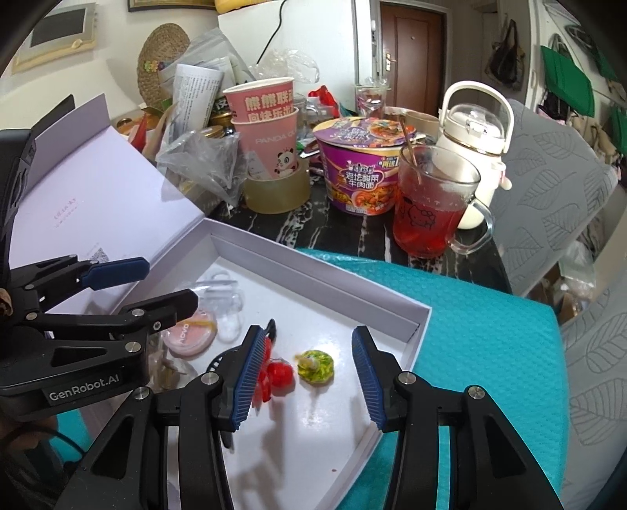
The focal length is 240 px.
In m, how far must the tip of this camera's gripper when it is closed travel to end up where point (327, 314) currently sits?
0.078

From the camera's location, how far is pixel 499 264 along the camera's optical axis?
243mm

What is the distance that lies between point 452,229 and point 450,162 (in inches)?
2.92

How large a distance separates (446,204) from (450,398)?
0.182 meters

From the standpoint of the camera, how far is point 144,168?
8.18 inches

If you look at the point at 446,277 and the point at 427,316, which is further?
the point at 446,277

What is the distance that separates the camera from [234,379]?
76 millimetres

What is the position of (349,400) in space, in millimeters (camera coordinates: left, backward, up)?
(-31, -158, -98)

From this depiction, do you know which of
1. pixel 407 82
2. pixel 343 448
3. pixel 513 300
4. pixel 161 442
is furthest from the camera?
pixel 407 82

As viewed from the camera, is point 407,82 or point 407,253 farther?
point 407,82

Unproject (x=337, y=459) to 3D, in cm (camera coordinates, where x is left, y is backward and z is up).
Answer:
(-2.1, -12.9, -13.5)

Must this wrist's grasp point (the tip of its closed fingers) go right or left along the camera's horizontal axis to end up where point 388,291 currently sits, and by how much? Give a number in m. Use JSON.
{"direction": "right", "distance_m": 0.052}

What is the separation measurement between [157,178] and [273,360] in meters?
0.219

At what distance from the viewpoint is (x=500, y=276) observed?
23.0 centimetres

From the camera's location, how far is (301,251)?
0.895 feet

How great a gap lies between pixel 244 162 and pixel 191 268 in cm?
14.1

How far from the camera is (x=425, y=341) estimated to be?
7.19 inches

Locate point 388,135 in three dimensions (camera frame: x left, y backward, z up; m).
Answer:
(-0.097, -0.249, 0.159)

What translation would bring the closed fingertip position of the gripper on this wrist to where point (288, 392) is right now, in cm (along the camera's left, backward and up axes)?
(1.6, -3.7, -5.8)

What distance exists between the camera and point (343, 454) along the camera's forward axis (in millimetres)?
132

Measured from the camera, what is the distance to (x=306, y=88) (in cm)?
50.5

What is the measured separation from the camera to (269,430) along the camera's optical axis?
0.147 m

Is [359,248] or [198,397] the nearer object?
[198,397]

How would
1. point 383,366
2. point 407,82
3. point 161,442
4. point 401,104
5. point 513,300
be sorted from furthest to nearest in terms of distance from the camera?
point 401,104 → point 407,82 → point 513,300 → point 383,366 → point 161,442

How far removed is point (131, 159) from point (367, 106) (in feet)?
1.669

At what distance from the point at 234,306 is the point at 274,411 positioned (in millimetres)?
104

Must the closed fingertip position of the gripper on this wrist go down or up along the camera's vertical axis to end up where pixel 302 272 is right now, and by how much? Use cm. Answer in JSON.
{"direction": "up", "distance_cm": 3.2}
